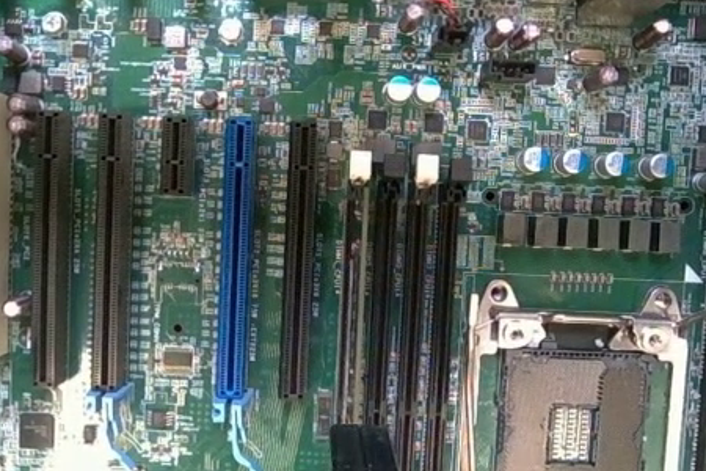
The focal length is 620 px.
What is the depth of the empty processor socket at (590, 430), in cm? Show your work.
True size ~ 4.8 cm
Opposite edges: (504, 424), (642, 435)
Apparent size = sqrt((642 - 504)**2 + (435 - 424)**2) = 138 px
Distance from the camera = focal length * true size / apparent size = 620 * 4.8 / 138 = 21.6 cm
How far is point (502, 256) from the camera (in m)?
0.21
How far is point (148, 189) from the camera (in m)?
0.21
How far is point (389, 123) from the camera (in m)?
0.21
